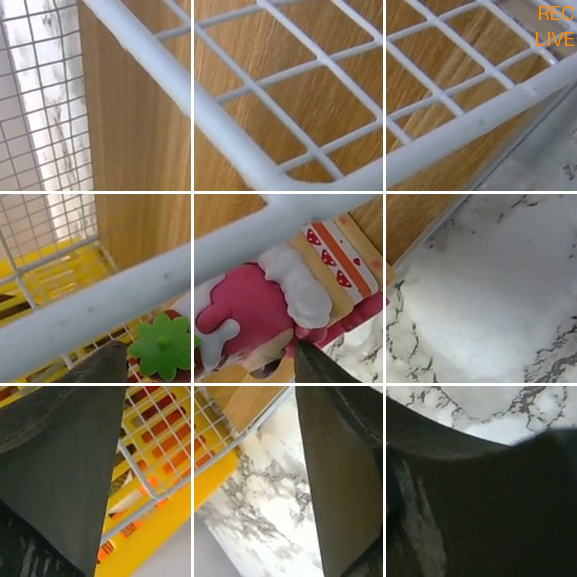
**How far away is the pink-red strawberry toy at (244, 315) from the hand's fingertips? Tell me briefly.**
Distance from the claw tips to the pink-red strawberry toy at (244, 315) is estimated at 0.027m.

